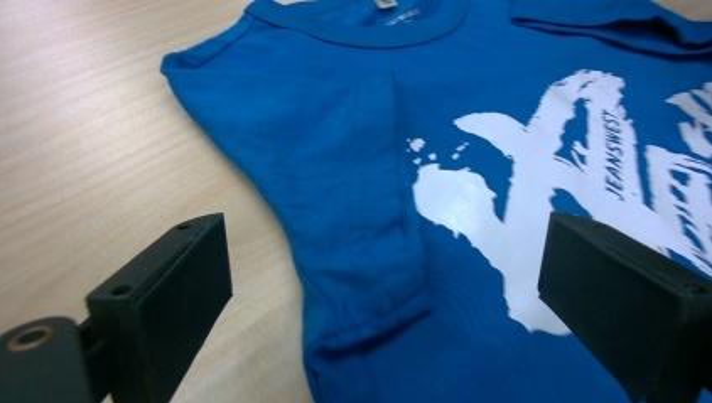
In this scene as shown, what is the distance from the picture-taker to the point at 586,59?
8.17 inches

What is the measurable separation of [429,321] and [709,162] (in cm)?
15.7

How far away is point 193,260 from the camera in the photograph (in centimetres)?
7.4

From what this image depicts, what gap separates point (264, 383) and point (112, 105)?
15.1 centimetres

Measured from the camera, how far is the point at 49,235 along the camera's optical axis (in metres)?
0.136

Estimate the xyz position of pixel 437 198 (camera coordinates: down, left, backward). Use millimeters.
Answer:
(-1, -33, -146)

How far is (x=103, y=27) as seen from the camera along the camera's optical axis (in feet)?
0.693

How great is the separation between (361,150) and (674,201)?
13.4 centimetres

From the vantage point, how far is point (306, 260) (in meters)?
0.121

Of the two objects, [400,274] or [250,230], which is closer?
[400,274]

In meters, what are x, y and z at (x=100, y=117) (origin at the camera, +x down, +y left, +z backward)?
(-0.040, 0.121, -0.171)

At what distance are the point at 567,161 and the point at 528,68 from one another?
67 mm

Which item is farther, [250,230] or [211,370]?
[250,230]

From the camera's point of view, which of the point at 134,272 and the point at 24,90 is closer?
the point at 134,272

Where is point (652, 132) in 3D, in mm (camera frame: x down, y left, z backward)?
(-34, -144, -177)

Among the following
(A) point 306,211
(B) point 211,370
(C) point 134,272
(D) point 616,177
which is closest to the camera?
(C) point 134,272

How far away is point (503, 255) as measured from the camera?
0.134 meters

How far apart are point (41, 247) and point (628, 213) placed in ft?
0.749

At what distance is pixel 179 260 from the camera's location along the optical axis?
70mm

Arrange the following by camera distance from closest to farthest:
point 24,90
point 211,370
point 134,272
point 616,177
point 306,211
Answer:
point 134,272, point 211,370, point 306,211, point 616,177, point 24,90

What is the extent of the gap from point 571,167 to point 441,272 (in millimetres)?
83

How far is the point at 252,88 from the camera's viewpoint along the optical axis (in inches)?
6.73

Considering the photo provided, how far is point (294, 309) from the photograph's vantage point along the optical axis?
0.125 meters
